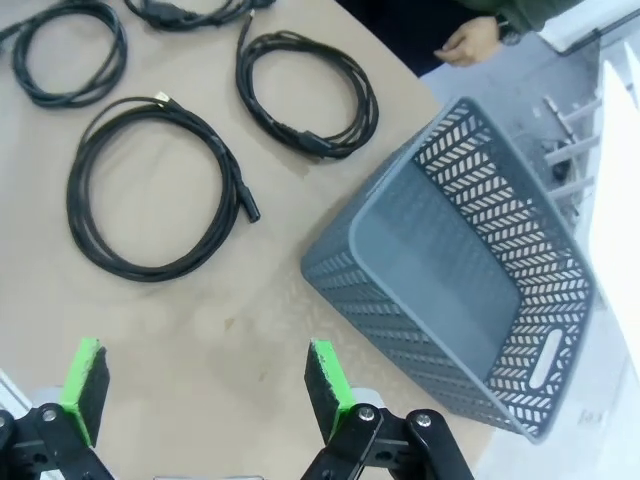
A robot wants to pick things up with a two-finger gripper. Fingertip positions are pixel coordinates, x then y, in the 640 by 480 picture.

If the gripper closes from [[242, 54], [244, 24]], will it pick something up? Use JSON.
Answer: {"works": false, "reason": "finger_hits_object"}

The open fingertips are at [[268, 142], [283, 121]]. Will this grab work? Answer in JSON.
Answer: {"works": true}

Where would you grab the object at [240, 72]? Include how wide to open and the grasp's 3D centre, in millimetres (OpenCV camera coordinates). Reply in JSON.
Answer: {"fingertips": [[264, 143], [282, 118]], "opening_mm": 37, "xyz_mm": [-47, -119, 357]}

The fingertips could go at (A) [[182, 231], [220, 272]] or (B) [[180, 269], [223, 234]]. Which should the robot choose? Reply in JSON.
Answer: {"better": "A", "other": "too_narrow"}

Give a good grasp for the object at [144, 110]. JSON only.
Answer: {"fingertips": [[128, 93], [156, 127]]}

